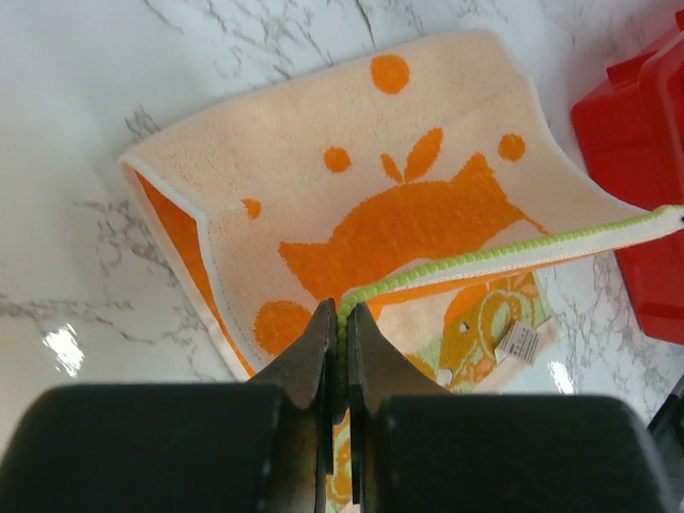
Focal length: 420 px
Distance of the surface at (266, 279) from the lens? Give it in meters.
It's roughly 0.22 m from the lens.

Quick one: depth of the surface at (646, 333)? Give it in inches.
Roughly 17 in from the viewpoint.

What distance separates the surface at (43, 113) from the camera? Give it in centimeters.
19 cm.

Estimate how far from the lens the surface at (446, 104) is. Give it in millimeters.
274 mm.

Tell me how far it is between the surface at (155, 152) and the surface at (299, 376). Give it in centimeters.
That's roughly 17 cm.

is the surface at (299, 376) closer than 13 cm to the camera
Yes.

